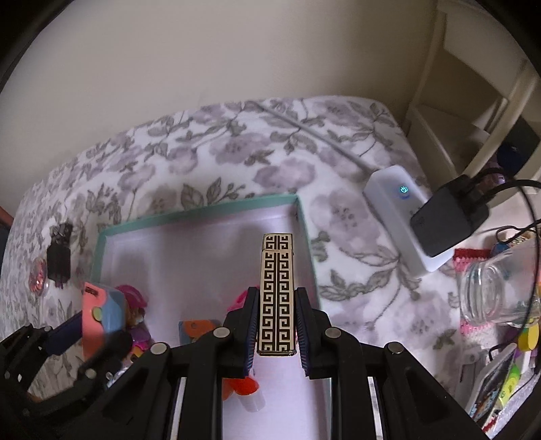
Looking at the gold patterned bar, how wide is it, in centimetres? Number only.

1.9

